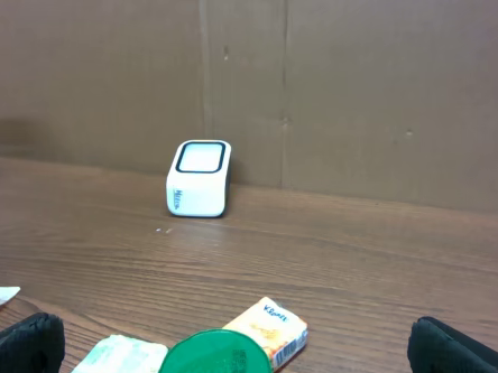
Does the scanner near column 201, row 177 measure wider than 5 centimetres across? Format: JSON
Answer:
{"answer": true}
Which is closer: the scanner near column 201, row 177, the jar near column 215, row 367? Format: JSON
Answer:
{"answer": "jar"}
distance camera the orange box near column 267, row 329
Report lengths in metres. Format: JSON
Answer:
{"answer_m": 0.312}
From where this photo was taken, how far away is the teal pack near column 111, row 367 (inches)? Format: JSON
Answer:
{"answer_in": 11.0}
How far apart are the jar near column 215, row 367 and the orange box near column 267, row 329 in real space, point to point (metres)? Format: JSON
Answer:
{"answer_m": 0.113}
